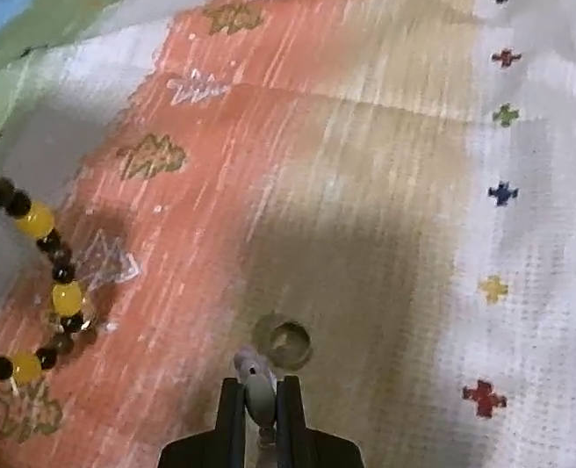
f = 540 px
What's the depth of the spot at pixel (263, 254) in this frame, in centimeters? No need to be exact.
26cm.
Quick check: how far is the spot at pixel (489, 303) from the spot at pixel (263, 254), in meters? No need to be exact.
0.11m.
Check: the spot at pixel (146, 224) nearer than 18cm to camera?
No.
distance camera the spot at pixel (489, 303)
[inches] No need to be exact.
9in.
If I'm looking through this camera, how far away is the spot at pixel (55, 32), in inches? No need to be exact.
15in.
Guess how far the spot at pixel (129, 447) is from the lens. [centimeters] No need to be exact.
20cm.
